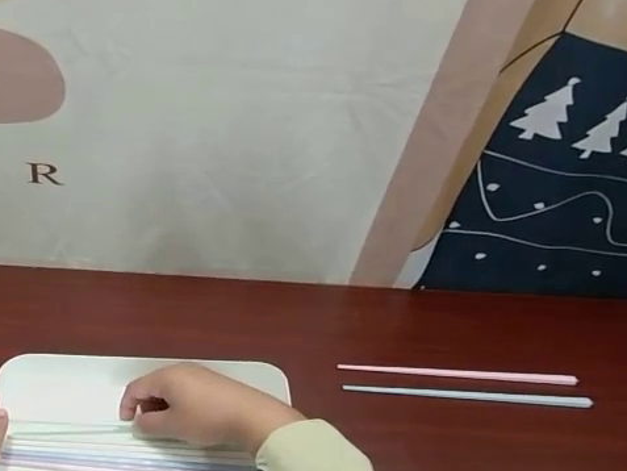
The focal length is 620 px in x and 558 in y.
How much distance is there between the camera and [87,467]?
19.05 inches

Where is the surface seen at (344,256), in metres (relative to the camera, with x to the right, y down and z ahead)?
(0.034, 0.028, 0.747)

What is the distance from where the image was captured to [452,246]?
77.6 cm

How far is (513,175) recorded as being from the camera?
0.72 m

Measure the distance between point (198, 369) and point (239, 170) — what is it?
24.7cm

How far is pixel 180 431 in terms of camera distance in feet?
1.61

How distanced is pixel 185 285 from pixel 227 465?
0.895 ft

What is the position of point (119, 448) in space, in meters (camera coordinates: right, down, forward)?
(-0.168, 0.207, 0.513)

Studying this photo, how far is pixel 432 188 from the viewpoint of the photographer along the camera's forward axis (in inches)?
27.03

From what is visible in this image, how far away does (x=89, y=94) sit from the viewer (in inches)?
22.81

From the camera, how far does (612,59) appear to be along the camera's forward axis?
64.4cm

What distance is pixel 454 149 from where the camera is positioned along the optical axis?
66.0cm

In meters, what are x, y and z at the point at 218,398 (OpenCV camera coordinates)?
(-0.075, 0.144, 0.484)

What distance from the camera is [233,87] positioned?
0.60m

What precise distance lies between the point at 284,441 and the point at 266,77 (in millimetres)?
363

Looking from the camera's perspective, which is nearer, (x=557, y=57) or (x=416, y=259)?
(x=557, y=57)

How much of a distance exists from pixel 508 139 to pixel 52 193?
18.94 inches

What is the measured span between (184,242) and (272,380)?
8.52 inches

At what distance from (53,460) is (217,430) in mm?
150
